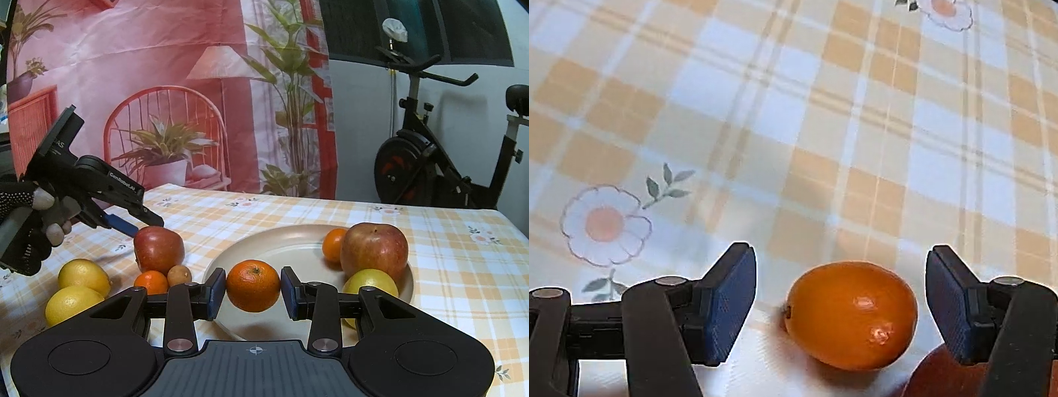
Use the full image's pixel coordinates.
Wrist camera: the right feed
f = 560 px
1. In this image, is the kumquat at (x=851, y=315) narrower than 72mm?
yes
